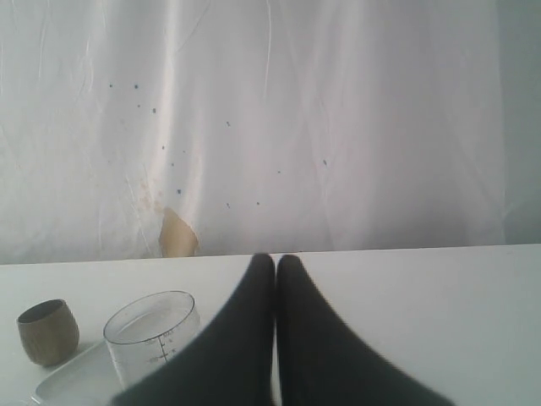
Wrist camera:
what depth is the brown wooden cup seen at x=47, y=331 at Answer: 596 mm.
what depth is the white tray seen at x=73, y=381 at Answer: 554 mm.
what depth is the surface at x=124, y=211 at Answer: 996 mm.
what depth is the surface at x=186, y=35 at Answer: 827 mm.
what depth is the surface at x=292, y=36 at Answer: 779 mm.
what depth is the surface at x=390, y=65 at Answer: 753 mm.
